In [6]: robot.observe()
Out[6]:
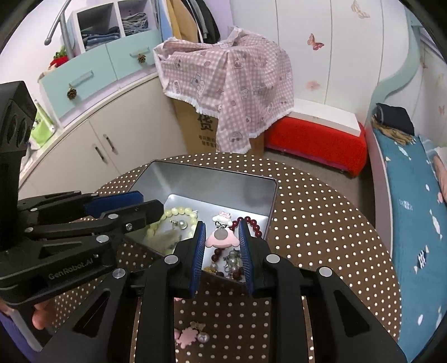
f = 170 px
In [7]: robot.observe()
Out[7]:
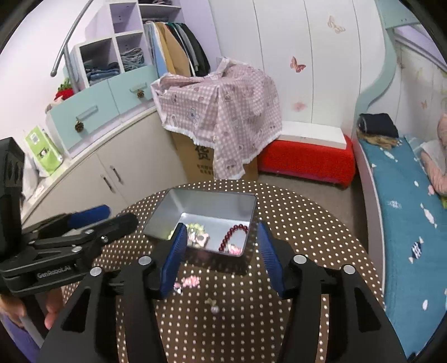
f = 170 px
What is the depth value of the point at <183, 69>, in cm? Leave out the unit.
101.2
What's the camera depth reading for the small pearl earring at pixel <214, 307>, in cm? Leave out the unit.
18.1
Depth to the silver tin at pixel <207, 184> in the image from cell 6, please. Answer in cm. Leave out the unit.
19.0
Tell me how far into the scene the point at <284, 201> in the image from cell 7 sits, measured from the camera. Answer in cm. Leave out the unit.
30.0
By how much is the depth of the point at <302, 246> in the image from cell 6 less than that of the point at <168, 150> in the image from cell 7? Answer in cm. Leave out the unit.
94.0
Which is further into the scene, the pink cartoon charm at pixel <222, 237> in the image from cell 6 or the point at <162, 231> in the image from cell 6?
point at <162, 231> in the image from cell 6
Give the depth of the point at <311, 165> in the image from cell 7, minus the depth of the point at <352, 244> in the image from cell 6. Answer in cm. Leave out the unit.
99.5
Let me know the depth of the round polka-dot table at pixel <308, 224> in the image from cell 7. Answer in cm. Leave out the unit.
25.3
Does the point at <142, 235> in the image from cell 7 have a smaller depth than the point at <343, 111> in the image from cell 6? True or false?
true
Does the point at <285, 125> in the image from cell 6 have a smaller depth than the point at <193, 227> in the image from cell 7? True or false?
false
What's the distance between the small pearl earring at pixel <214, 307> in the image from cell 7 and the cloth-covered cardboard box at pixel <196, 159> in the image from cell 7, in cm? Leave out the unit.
101.5
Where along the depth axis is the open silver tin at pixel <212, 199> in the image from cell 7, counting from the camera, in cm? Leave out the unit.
26.4
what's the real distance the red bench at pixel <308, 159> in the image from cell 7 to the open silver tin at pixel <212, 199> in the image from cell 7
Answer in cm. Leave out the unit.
111.0
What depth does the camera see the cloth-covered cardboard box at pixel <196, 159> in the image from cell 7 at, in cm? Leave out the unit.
112.9
